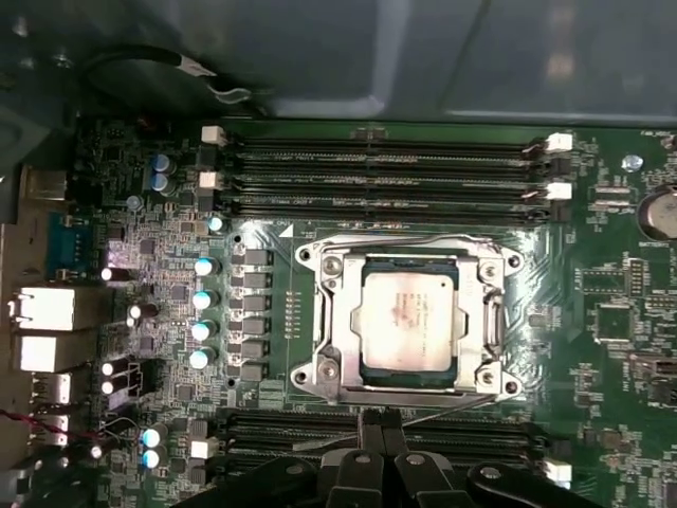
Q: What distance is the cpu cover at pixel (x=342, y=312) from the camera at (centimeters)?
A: 19 centimeters
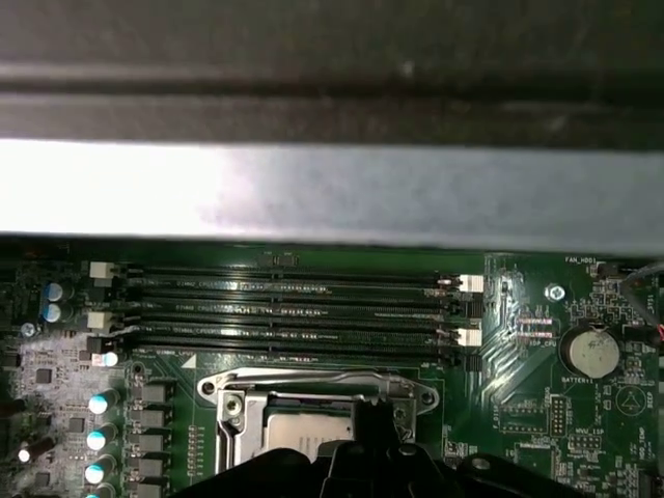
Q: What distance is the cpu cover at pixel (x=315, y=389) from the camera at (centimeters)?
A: 17 centimeters
